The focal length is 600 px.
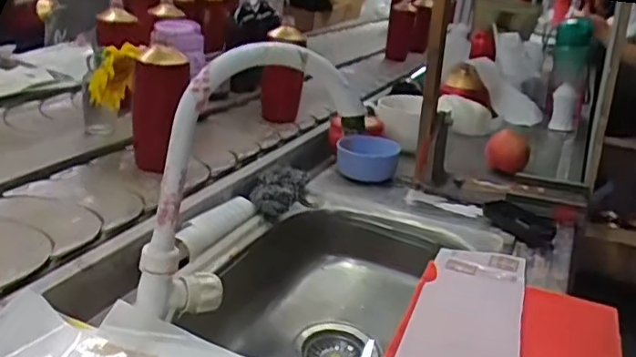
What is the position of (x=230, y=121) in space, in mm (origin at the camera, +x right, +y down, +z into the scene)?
(-170, -110, 1161)

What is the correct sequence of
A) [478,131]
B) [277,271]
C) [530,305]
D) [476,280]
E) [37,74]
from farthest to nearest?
[478,131] > [37,74] > [277,271] > [476,280] > [530,305]

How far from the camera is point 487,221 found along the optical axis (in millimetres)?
915

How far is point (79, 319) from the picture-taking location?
588 mm

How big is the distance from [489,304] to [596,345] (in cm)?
12.0

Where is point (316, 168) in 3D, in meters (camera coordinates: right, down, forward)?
(-0.002, -0.019, 1.091)

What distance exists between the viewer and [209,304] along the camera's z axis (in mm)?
586

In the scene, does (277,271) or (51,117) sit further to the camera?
(51,117)

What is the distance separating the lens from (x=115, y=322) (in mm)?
565

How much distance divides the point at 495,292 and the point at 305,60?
38.1 centimetres

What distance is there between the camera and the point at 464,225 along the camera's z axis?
2.959 feet

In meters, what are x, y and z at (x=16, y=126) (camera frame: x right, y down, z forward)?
(-0.510, -0.089, 1.015)

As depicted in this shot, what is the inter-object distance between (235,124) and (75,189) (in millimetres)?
387

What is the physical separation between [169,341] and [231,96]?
761mm

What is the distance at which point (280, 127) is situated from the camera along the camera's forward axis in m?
1.160

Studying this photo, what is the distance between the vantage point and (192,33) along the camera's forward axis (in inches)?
41.25

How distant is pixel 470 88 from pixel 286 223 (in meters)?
0.908

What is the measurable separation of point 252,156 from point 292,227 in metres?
0.183

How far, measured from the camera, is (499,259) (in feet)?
2.641

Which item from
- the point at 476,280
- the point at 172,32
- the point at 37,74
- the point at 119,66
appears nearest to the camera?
the point at 476,280

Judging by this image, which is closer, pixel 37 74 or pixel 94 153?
pixel 94 153

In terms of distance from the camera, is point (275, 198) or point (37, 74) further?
point (37, 74)

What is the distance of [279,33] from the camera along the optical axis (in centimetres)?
111.9
